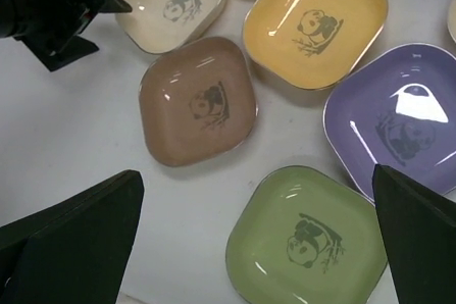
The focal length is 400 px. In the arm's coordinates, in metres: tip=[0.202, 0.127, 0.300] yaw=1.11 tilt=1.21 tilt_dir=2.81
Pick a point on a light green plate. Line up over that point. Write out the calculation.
Light green plate: at (306, 259)
Going straight down, the gripper lands at: (358, 224)
Error right in the image ≈ -0.054 m
Error up in the image ≈ -0.032 m
Image right, in the arm's axes = (cos(yaw), sin(yaw)) = (cos(1.11), sin(1.11)) = (0.445, 0.896)
Image up, in the arm's axes = (-sin(yaw), cos(yaw)) = (-0.896, 0.445)
Move = error right × image right + error up × image up = -0.054 × (0.445, 0.896) + (-0.032) × (-0.896, 0.445) = (0.005, -0.063) m
New position = tip + move = (0.202, 0.127) + (0.005, -0.063) = (0.207, 0.064) m
Length of the move = √(0.005² + (-0.063)²) = 0.063 m
Lined up to begin with (within 0.02 m)? 0.063 ≥ 0.02, so no
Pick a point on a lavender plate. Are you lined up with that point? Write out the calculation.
Lavender plate: at (413, 113)
Going straight down, the gripper lands at: (358, 224)
Error right in the image ≈ 0.062 m
Error up in the image ≈ 0.106 m
Image right, in the arm's axes = (cos(yaw), sin(yaw)) = (cos(1.11), sin(1.11)) = (0.445, 0.896)
Image up, in the arm's axes = (-sin(yaw), cos(yaw)) = (-0.896, 0.445)
Move = error right × image right + error up × image up = 0.062 × (0.445, 0.896) + 0.106 × (-0.896, 0.445) = (-0.067, 0.103) m
New position = tip + move = (0.202, 0.127) + (-0.067, 0.103) = (0.135, 0.230) m
Length of the move = √((-0.067)² + 0.103²) = 0.123 m
Lined up (within 0.02 m)? 0.123 ≥ 0.02, so no
